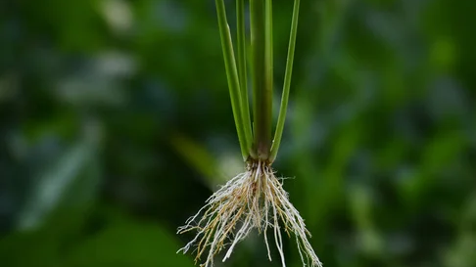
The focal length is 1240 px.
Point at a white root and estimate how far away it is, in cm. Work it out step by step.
Position in the image: (246, 216)
Opposite edges: (179, 232), (301, 216)
Apparent size = √((301 − 179)² + (232 − 216)²) = 123 px
Actual size ≈ 5.5 cm
Depth = focal length × actual size ÷ apparent size = 1240 × 5.5 ÷ 123 = 55.4 cm
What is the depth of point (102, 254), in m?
0.81
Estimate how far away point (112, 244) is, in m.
0.81
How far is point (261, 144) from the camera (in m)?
0.50
